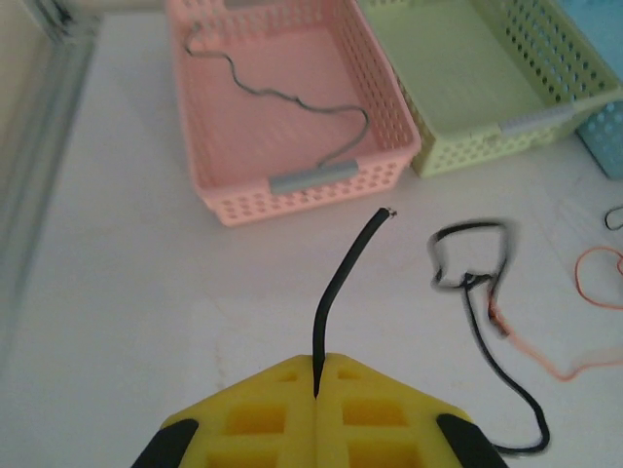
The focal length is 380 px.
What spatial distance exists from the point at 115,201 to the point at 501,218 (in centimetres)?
41.8

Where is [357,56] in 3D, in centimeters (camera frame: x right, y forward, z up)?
(5.4, 44.8, 20.8)

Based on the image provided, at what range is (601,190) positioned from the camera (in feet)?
1.377

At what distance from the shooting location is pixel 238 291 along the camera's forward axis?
0.375 metres

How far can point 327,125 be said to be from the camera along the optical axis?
1.486ft

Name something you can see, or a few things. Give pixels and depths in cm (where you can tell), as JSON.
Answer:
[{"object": "pink basket", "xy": [303, 200], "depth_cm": 38.4}, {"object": "black cable", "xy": [336, 283]}]

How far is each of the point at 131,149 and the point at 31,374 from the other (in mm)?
252

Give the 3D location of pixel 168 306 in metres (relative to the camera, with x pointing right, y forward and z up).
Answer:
(-0.138, 0.369, -0.071)

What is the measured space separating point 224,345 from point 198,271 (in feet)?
0.260

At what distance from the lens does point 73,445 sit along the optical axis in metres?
0.320

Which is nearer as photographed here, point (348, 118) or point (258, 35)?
point (348, 118)

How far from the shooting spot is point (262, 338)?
0.356m

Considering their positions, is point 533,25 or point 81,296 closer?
point 81,296

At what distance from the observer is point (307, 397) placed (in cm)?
7.1

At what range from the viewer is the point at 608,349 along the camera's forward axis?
349 mm

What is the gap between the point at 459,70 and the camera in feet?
1.605

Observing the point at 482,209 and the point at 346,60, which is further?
the point at 346,60

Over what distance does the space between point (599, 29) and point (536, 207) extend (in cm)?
30.9
